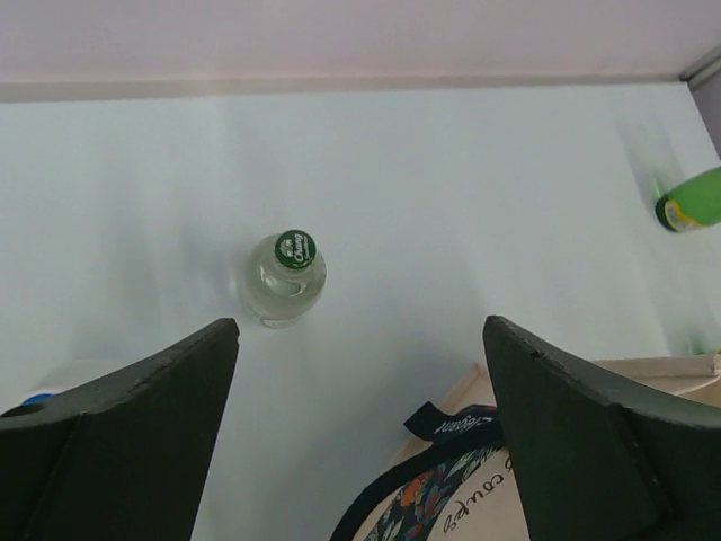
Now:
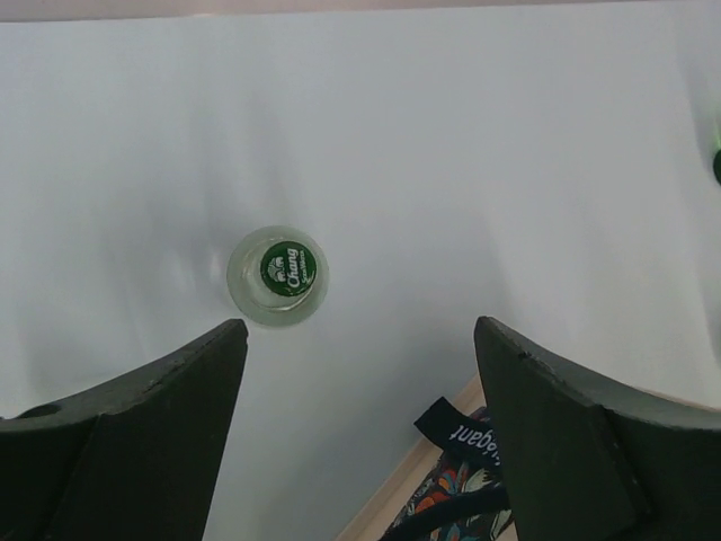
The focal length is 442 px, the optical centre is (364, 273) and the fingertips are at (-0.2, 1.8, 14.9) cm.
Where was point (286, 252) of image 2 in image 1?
[294, 236]
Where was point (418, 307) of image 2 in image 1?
[405, 322]
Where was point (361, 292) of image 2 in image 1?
[354, 307]
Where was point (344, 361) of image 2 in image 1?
[340, 365]
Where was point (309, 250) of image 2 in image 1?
[311, 237]
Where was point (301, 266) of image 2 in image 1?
[304, 247]
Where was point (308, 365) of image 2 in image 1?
[308, 368]
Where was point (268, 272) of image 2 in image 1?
[280, 249]
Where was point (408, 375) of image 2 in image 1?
[397, 381]
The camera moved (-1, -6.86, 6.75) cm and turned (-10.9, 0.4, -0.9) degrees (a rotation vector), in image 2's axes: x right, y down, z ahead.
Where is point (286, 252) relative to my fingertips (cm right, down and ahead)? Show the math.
Match in image 1: (294, 236)
Lens distortion: small
With the camera's turn undone = (294, 236) rotated by (10.9, -0.4, 0.9) degrees = (290, 148)
Disparity in y = 148 - 252 = -104 px
Pixels from centre = 148 - 273 = -125 px
Depth = (focal length · move down - pixels from centre · move ahead) / disparity = (442 · (-6.86) - (-125) · 6.75) / (-104) = (-3032.12 - (-843.75)) / (-104) = -2188.37 / (-104) = 21.0 cm
Right of the camera = (x - centre x) · depth / focal length = (286 - 364) · 21.0 / 442 = -3.7 cm
Down from the camera = (y - centre y) · depth / focal length = (252 - 273) · 21.0 / 442 = -1.0 cm
Offset = (right, down, depth) - fingertips = (-3.7, -1.0, 21.0) - (-0.2, 1.8, 14.9) = (-3.5, -2.8, 6.1) cm
Between the fingers? no
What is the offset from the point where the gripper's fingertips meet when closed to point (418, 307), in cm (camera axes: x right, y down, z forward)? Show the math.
Match in image 1: (405, 322)
Lens distortion: small
With the camera's turn undone = (405, 322) rotated by (10.9, -0.4, 0.9) degrees = (402, 238)
Disparity in y = 238 - 307 = -69 px
Pixels from centre = 238 - 273 = -35 px
Depth = (focal length · move down - pixels from centre · move ahead) / disparity = (442 · (-6.86) - (-35) · 6.75) / (-69) = (-3032.12 - (-236.25)) / (-69) = -2795.87 / (-69) = 40.5 cm
Right of the camera = (x - centre x) · depth / focal length = (418 - 364) · 40.5 / 442 = 4.9 cm
Down from the camera = (y - centre y) · depth / focal length = (307 - 273) · 40.5 / 442 = 3.1 cm
Offset = (right, down, depth) - fingertips = (4.9, 3.1, 40.5) - (-0.2, 1.8, 14.9) = (5.1, 1.3, 25.6) cm
Between the fingers? no
